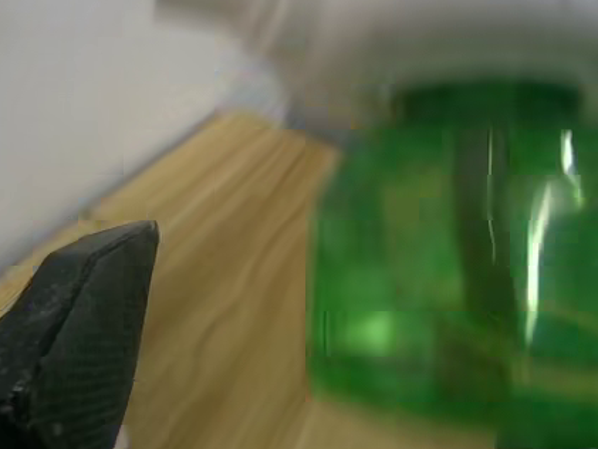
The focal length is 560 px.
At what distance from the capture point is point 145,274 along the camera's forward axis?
9.5cm

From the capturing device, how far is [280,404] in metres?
0.30

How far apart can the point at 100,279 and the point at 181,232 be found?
318mm

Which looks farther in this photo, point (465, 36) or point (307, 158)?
point (307, 158)

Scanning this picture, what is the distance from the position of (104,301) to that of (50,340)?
13mm

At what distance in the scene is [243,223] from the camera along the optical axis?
1.354ft

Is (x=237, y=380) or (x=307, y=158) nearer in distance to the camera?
(x=237, y=380)

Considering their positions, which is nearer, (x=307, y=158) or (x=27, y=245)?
(x=27, y=245)

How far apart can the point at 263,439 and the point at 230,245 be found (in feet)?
0.47

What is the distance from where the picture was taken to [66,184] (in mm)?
408

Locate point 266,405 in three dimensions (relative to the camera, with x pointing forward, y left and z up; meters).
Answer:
(0.299, 0.017, -0.094)

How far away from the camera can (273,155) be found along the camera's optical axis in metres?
0.50

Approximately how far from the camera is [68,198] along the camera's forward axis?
40.4 centimetres

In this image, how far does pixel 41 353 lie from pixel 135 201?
35.7 cm

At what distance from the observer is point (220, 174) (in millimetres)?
458

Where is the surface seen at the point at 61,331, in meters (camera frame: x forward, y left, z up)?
(0.065, 0.027, -0.012)

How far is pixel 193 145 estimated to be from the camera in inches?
19.05

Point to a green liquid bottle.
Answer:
(496, 284)
